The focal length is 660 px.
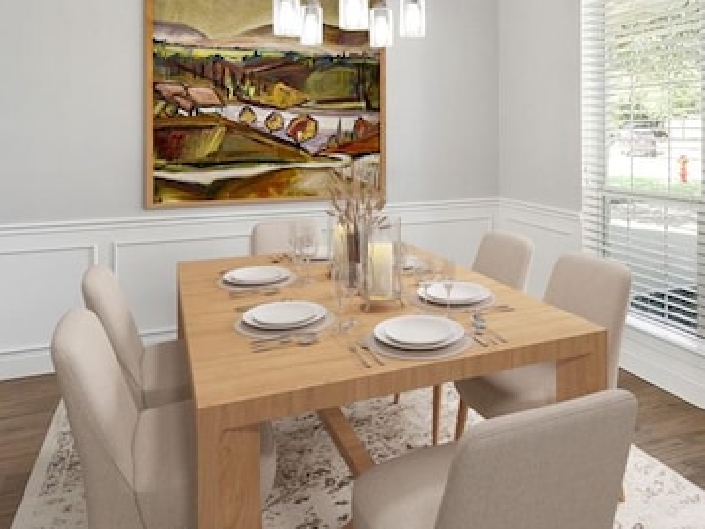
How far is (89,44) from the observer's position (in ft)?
12.5

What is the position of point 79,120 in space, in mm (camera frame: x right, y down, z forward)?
(-1469, -786, 3827)

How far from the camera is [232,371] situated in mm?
1585

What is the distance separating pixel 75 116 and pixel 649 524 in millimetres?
3449

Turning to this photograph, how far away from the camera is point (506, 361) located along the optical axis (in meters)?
1.67

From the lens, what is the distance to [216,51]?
396 cm

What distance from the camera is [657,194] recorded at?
10.9ft

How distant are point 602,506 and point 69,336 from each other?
3.94 ft

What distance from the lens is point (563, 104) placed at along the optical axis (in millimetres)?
3925

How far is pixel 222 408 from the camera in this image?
1.40m

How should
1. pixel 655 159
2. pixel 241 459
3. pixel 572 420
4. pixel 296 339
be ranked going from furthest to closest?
pixel 655 159
pixel 296 339
pixel 241 459
pixel 572 420

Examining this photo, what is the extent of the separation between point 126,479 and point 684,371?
266 centimetres

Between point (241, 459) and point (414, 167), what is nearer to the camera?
point (241, 459)

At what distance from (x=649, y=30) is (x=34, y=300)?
3.60 metres

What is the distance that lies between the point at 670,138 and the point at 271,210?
92.9 inches

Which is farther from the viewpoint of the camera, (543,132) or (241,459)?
(543,132)

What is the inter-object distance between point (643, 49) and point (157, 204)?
9.26ft

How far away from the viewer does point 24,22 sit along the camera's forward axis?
3.69 metres

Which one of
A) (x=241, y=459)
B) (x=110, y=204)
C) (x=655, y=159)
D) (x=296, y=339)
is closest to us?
(x=241, y=459)

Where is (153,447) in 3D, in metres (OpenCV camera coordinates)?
(-0.50, 0.47, 1.77)

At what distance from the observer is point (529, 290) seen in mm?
4519

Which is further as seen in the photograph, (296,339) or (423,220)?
(423,220)

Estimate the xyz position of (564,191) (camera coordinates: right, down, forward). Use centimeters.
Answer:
(133, -46, 397)
